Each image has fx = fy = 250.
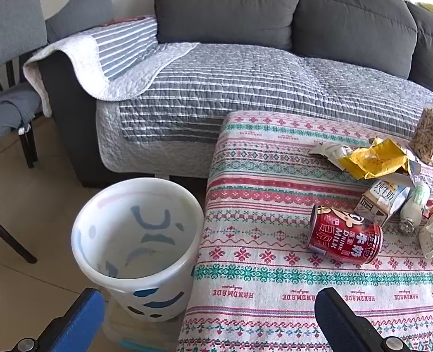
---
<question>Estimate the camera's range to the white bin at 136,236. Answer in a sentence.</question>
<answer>The depth is 48.6 cm.</answer>
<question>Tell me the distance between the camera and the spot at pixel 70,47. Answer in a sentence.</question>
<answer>Its depth is about 51.6 cm.</answer>
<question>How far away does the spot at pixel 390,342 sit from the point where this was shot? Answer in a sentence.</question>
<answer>Its depth is about 5.5 cm.</answer>
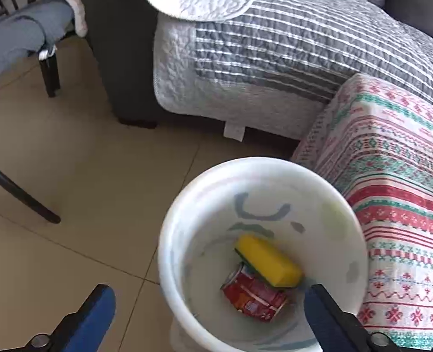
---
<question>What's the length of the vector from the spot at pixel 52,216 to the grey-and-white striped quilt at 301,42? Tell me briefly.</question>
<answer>Roughly 68.5 cm in a straight line.</answer>
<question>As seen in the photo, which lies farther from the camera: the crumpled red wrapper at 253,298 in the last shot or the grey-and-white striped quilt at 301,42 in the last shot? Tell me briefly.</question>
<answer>The grey-and-white striped quilt.</answer>
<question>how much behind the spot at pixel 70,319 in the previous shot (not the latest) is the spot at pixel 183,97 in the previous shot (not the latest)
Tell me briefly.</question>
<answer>Close to 54.9 cm.</answer>
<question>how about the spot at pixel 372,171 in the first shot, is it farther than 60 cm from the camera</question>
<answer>No</answer>
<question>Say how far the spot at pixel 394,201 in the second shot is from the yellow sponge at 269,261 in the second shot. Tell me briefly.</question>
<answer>Close to 17.9 cm.</answer>
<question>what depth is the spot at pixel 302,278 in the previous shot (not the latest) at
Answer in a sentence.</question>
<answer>The camera is 26.5 cm from the spot at pixel 302,278 in the previous shot (not the latest).</answer>
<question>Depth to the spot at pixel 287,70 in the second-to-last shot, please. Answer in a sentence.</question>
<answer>It's about 68.2 cm away.</answer>
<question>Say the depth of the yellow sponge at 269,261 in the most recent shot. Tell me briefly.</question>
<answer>31.7 cm, roughly.</answer>
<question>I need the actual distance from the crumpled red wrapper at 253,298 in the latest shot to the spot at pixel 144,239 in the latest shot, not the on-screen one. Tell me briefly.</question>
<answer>32.0 cm</answer>
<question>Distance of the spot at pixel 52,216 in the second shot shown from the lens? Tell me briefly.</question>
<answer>55.0 cm or so.</answer>
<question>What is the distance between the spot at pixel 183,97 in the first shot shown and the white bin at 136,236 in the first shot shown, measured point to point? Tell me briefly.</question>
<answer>Best guess: 35.6 cm.</answer>
